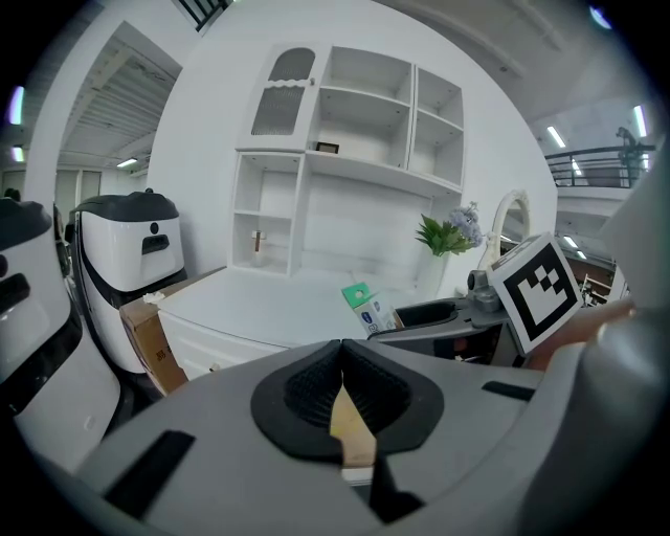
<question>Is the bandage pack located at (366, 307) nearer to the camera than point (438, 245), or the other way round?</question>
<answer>The bandage pack located at (366, 307)</answer>
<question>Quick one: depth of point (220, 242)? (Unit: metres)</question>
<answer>About 0.838 m</answer>
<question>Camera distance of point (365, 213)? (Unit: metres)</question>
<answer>About 0.820 m</answer>
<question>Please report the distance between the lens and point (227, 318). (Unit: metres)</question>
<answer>About 0.330 m</answer>
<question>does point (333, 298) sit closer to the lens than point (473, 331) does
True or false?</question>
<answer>False</answer>
